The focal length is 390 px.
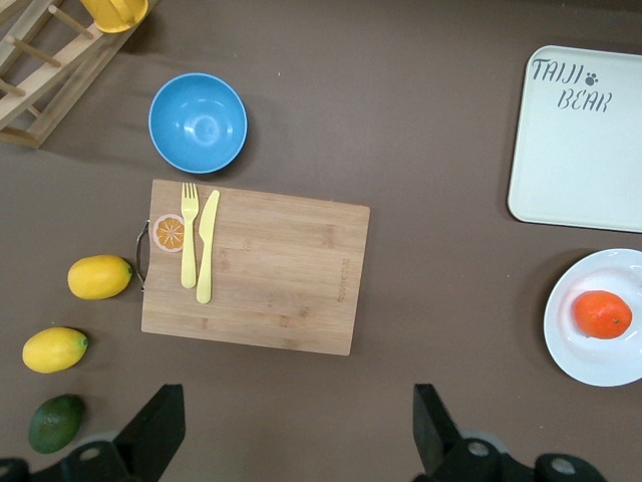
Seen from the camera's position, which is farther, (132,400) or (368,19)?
(132,400)

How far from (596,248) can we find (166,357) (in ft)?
2.356

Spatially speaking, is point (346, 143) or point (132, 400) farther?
point (132, 400)

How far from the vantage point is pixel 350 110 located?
0.587 metres

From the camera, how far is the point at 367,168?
59.8cm

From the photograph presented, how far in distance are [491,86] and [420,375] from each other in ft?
1.534

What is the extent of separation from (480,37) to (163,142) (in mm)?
493

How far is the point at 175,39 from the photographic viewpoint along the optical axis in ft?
1.861

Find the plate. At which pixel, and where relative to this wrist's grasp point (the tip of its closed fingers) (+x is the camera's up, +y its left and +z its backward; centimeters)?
[576, 350], offset (-11.2, -42.7, -47.3)

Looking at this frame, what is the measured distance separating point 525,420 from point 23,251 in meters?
0.859

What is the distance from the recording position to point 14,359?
0.617 metres

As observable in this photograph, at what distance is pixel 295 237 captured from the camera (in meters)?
0.591

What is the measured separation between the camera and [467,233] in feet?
2.015

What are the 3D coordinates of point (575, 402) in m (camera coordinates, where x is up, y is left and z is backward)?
(-0.266, -0.427, -0.654)

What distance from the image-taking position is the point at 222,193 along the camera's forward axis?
581 millimetres

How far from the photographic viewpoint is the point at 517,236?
61.8cm

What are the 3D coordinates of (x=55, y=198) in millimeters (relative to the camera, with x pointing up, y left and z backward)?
(72, 411, -589)
